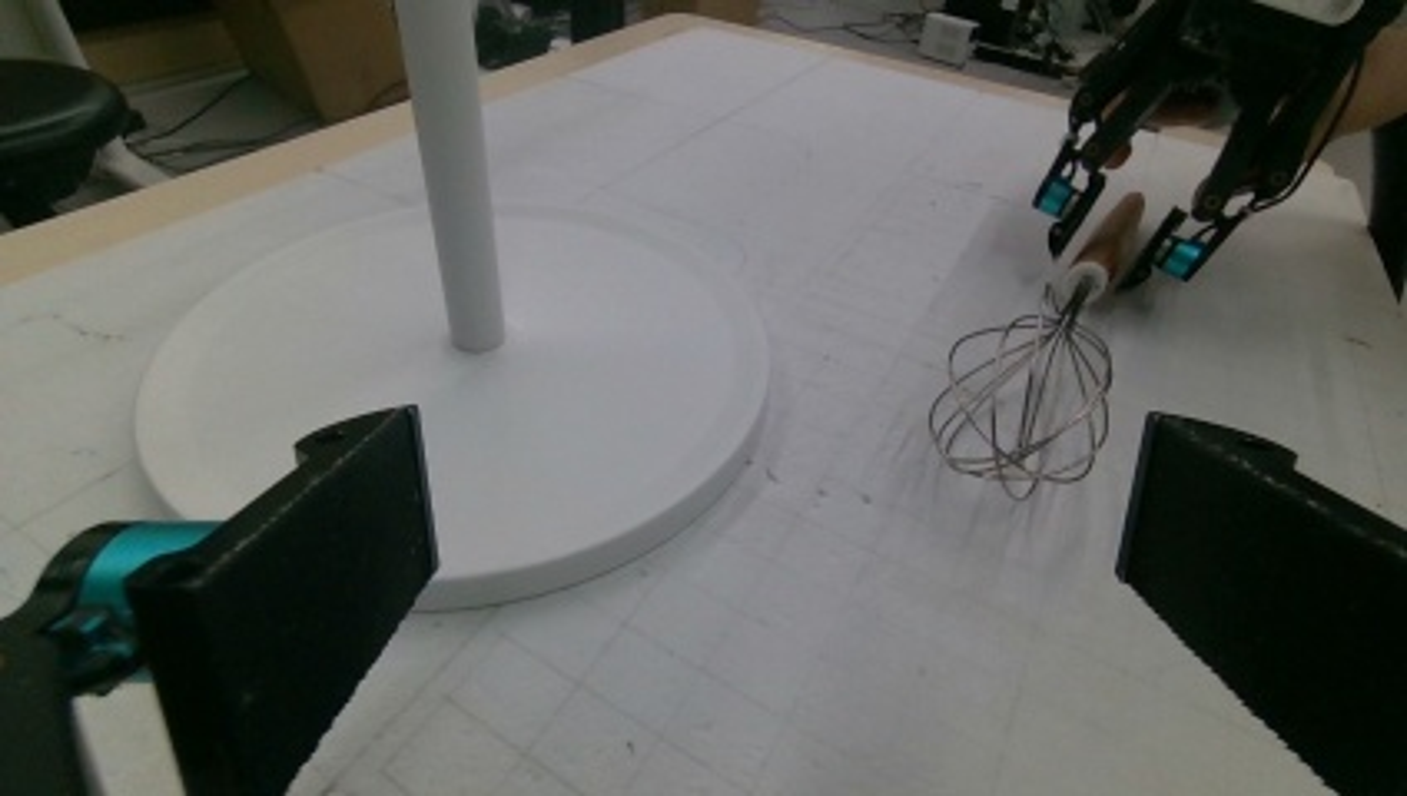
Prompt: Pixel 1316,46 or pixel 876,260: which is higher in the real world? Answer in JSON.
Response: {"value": "pixel 1316,46"}

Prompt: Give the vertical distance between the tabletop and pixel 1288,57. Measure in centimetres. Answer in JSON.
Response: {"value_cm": 10.6}

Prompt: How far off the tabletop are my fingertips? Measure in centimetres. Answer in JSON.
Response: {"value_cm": 9.1}

